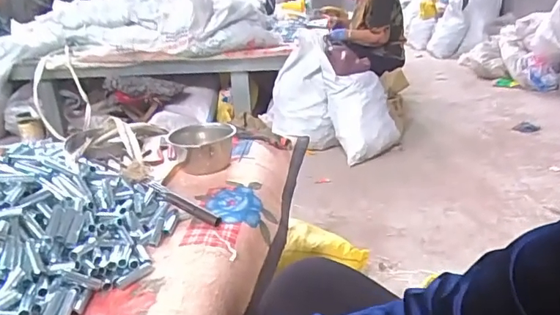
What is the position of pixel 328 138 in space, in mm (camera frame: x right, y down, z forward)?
(256, -102, 2519)

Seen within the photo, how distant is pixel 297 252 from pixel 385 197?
701mm

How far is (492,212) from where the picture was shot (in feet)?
5.819

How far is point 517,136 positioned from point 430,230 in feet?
3.924

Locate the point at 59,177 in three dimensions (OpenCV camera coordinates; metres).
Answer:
(-0.289, 0.026, 0.627)

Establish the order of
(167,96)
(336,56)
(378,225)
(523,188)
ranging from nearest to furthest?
(378,225) < (523,188) < (336,56) < (167,96)

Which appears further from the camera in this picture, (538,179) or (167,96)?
(167,96)

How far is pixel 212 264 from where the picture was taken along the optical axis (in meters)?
0.568

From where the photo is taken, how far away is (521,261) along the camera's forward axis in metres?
0.273

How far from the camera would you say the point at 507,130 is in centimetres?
269.8

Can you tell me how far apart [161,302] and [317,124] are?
6.727ft

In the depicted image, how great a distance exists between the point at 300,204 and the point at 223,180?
115.3 cm

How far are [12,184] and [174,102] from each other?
2.081m

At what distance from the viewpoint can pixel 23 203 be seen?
1.875 ft

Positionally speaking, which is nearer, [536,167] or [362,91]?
[536,167]

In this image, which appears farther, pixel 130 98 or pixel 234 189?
pixel 130 98

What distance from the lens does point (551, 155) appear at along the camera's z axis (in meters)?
2.198

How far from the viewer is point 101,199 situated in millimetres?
654

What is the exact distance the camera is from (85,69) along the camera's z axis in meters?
2.687

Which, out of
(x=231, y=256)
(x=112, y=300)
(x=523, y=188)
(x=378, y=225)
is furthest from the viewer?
(x=523, y=188)

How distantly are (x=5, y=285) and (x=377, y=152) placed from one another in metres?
1.996

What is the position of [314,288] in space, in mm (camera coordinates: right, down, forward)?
(38, 148, 538)

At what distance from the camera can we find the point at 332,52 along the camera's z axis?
7.713 feet
